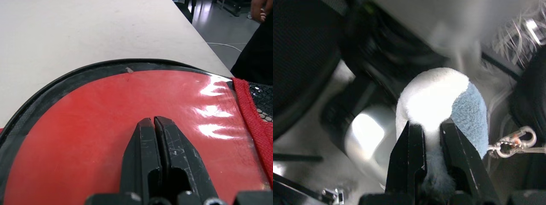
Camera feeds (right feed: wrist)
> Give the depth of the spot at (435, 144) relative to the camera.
Looks like 8.3 centimetres.
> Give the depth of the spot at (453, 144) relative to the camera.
Looks like 7.4 centimetres.
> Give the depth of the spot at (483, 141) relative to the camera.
Looks like 10.8 centimetres.
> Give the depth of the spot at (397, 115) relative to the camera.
Looks like 11.0 centimetres.
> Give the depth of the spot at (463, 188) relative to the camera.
Looks like 6.2 centimetres.
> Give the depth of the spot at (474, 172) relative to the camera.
Looks like 6.3 centimetres.
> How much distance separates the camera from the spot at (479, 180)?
Roughly 6.0 centimetres.
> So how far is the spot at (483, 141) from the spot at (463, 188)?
Just about 5.5 centimetres.
